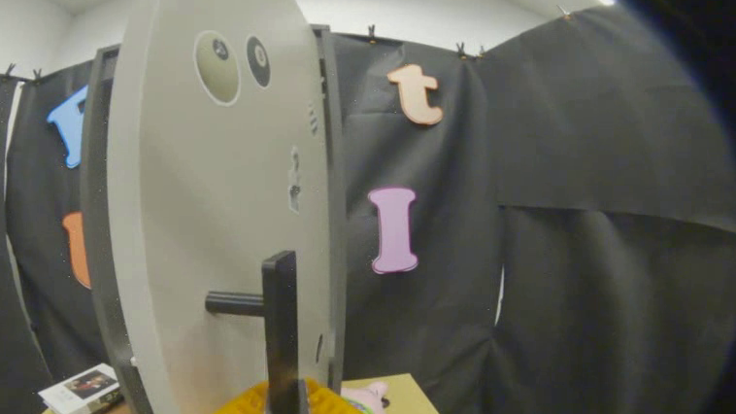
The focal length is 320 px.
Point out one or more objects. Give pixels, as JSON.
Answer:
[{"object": "grey shoe cabinet door", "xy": [204, 226]}]

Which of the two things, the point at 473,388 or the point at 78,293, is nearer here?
the point at 78,293

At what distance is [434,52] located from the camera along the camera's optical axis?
0.365 meters

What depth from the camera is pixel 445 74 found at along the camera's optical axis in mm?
362

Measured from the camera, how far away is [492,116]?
0.372 m

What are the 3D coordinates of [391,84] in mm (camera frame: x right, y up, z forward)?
(36, 163, 346)

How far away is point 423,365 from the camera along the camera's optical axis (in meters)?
0.343

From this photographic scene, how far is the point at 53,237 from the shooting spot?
243 mm

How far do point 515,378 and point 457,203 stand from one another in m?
0.255

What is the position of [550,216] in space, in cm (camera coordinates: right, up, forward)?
(20.7, 0.1, 31.6)

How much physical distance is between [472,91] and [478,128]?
58 mm

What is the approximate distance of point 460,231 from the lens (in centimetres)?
35.7

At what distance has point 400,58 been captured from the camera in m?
0.351

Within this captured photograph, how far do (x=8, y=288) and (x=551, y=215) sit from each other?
692 millimetres

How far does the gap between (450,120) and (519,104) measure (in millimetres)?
96

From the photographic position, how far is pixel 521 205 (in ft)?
1.133
